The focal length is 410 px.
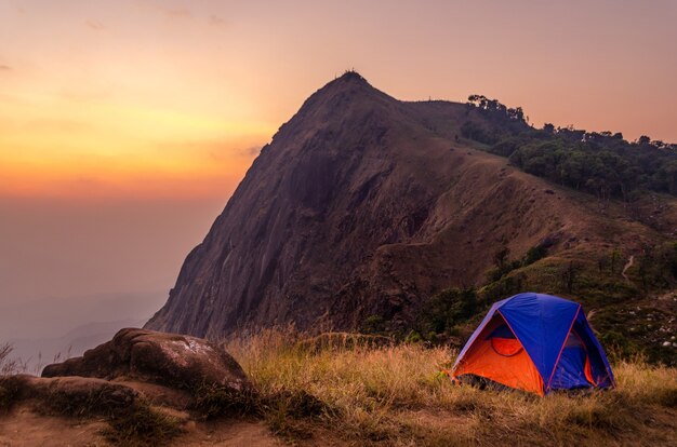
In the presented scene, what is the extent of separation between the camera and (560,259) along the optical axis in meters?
27.0

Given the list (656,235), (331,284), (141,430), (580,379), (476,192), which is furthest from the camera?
(331,284)

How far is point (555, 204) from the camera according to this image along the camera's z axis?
38000 millimetres

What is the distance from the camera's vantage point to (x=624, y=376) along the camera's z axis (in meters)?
7.94

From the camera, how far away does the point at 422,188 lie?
195 ft

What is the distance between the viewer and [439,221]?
49500 millimetres

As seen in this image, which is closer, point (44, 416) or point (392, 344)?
point (44, 416)

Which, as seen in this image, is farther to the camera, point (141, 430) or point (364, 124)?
point (364, 124)

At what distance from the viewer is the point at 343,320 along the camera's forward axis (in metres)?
40.3

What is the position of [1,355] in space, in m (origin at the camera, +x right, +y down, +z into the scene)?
(-4.05, 1.59, 4.89)

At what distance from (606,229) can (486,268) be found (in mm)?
10150

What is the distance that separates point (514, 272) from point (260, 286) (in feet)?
158

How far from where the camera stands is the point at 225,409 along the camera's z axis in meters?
4.01

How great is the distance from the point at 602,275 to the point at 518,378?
65.0ft

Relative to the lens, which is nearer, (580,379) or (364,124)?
(580,379)

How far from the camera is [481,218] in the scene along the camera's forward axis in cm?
4378

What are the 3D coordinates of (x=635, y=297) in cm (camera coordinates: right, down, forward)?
(1559, 389, 2139)

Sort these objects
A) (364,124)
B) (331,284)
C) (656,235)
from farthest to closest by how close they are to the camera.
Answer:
(364,124)
(331,284)
(656,235)

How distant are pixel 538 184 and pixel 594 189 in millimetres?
6803

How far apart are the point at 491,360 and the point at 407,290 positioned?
28190mm

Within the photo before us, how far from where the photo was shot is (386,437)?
401 centimetres

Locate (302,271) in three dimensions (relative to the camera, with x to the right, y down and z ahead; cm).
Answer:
(-556, 738, 6250)

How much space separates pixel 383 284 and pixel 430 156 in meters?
34.1
